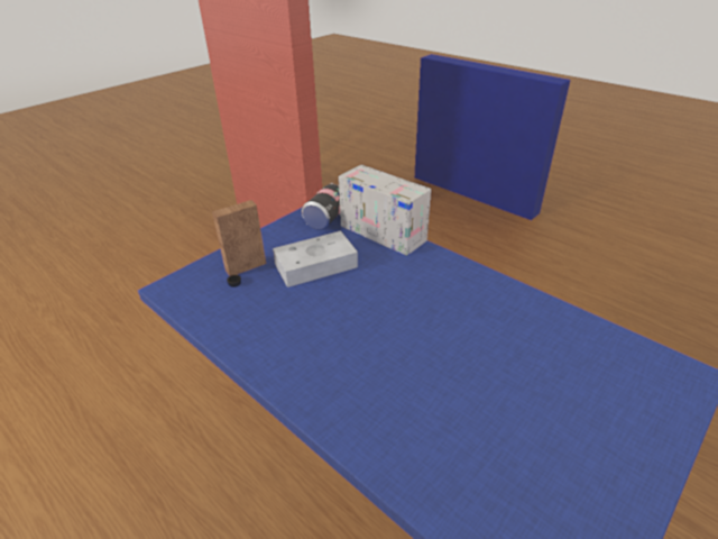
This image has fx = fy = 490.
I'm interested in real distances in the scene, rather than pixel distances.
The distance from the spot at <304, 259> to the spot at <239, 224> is 15 centimetres.
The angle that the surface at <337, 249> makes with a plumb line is 90 deg.
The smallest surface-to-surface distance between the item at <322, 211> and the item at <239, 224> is 15 centimetres.
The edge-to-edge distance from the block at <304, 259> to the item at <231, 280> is 8 centimetres.
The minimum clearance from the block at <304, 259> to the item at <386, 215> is 6 centimetres.
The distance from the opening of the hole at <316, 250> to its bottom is 1 centimetre.
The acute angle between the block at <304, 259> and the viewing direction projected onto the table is 67 deg.
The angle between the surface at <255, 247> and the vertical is 0 deg.
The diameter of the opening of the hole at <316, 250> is 5 centimetres.
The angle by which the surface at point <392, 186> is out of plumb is 90 deg.
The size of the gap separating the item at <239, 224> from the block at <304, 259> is 2 centimetres.
